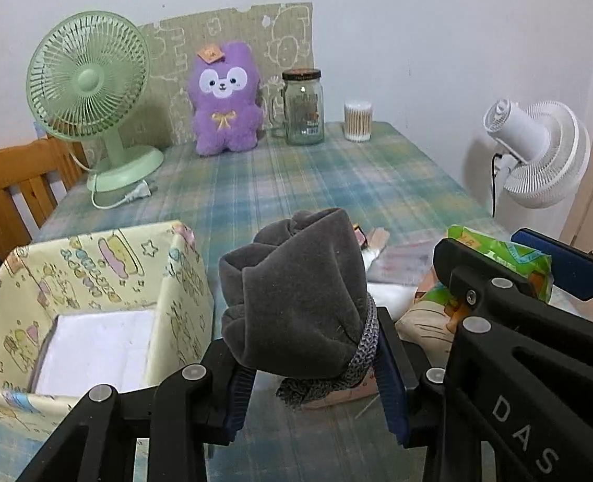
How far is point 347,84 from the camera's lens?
64.5 cm

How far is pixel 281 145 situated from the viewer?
60.6 centimetres

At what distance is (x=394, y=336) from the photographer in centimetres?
9.3

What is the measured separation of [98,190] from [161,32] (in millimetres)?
342

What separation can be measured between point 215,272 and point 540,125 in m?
0.766

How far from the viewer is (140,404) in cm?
7.0

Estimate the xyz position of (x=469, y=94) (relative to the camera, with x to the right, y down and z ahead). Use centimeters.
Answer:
(44.5, -37.9, 68.4)

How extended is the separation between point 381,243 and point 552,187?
54.2cm

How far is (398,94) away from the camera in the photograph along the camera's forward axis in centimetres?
67.1

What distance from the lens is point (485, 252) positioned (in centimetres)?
12.0

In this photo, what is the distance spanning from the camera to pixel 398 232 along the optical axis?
1.210 feet

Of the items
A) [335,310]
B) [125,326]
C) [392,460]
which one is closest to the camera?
[335,310]

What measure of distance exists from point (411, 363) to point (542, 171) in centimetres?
74.3

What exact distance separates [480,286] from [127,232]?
24.3 cm

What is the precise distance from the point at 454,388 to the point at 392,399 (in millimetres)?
19

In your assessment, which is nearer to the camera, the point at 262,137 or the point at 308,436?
the point at 308,436

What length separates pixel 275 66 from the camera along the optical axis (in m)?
0.601

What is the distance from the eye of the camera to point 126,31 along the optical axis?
1.222 feet

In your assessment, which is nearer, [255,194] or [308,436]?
[308,436]

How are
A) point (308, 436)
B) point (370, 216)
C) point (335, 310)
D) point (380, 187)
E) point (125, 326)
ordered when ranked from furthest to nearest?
point (380, 187), point (370, 216), point (125, 326), point (308, 436), point (335, 310)

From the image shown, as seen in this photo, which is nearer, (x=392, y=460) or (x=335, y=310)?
(x=335, y=310)

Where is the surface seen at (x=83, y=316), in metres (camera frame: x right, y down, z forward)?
(-0.220, 0.078, 0.271)

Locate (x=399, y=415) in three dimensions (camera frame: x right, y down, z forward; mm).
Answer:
(25, 44, 68)
